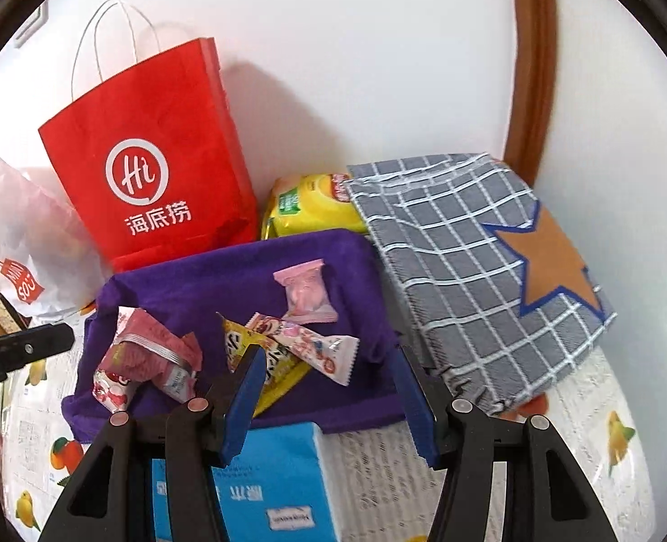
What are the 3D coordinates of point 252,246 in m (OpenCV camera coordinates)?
(-0.094, -0.028, 0.314)

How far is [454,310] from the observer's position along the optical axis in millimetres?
231

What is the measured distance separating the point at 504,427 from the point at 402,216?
10.75 inches

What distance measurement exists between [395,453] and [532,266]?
0.836 feet

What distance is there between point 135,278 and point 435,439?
0.376 metres

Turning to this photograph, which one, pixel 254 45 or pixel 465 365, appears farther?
pixel 254 45

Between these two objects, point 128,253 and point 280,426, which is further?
point 128,253

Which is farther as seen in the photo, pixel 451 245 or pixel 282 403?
pixel 451 245

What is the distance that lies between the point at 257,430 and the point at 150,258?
28.1 centimetres

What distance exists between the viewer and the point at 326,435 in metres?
0.199

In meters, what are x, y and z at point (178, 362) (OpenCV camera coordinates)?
(-0.139, 0.081, 0.213)

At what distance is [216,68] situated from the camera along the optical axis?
0.728 feet

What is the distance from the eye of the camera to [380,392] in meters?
0.193

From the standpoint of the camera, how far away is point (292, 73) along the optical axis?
302mm

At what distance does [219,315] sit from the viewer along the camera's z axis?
0.282 meters

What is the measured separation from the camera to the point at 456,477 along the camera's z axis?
0.047 metres

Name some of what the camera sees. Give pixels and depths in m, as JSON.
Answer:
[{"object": "star", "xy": [552, 260], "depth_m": 0.262}, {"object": "white-pink packet", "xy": [320, 349], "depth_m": 0.218}, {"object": "red paper bag", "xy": [153, 166], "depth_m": 0.238}, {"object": "blue tissue pack", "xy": [279, 479], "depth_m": 0.128}, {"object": "purple cloth", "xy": [216, 284], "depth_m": 0.316}, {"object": "yellow packet", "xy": [279, 372], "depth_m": 0.223}]

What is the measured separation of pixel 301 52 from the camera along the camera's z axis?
0.282m
